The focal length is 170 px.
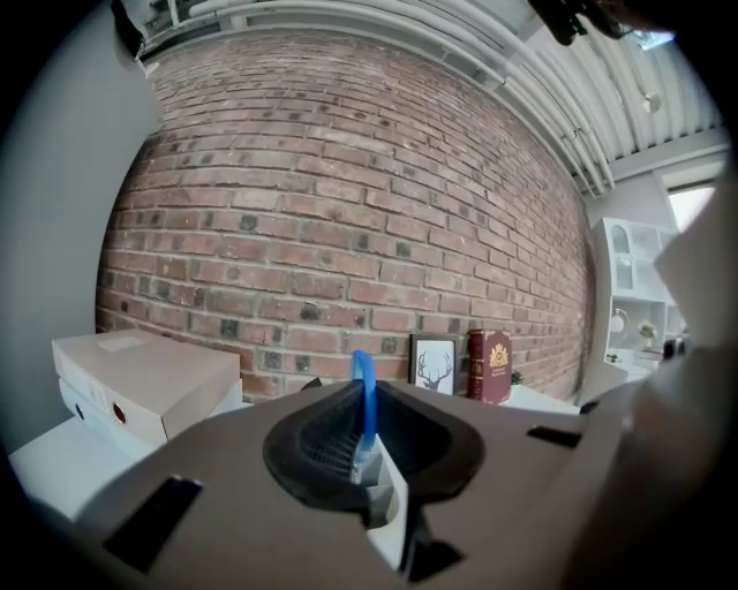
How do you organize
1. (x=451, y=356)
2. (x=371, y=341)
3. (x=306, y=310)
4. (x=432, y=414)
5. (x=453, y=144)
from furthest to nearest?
(x=453, y=144) > (x=451, y=356) > (x=371, y=341) > (x=306, y=310) > (x=432, y=414)

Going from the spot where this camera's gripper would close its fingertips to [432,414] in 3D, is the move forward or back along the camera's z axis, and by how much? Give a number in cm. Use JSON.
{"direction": "back", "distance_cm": 4.9}

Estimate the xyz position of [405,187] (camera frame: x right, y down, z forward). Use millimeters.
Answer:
(100, -296, 426)

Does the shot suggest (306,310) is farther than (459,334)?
No

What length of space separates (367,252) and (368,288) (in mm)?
84

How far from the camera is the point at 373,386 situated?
104mm

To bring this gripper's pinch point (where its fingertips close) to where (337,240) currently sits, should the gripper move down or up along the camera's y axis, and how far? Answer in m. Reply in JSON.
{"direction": "up", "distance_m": 0.178}

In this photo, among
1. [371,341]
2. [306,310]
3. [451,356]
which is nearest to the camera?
[306,310]

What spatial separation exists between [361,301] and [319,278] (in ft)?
0.346

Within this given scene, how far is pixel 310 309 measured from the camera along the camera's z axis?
36.3 cm

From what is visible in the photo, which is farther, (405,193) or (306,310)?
(405,193)

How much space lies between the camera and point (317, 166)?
36.5 cm

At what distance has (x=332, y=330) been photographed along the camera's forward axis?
1.231ft

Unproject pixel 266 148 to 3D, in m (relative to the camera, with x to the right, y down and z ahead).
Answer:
(-0.261, -0.380, 0.330)

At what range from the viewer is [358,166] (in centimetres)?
39.1

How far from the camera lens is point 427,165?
448 millimetres

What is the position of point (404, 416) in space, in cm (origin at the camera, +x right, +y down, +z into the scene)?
(1.8, 6.0, 7.5)

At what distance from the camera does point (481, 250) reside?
49.6 centimetres

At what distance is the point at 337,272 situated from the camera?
379 mm

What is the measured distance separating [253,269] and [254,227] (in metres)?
0.094

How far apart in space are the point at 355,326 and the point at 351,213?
264 millimetres

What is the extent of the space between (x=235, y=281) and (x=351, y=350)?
0.976 ft

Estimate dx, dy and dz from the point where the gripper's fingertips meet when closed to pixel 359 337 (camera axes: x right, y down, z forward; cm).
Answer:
(-2.9, 4.2, 28.0)

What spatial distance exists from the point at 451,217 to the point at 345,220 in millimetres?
317

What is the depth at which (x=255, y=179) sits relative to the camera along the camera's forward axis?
0.326 meters

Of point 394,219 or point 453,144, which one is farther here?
point 453,144

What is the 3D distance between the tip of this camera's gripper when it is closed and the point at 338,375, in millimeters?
306
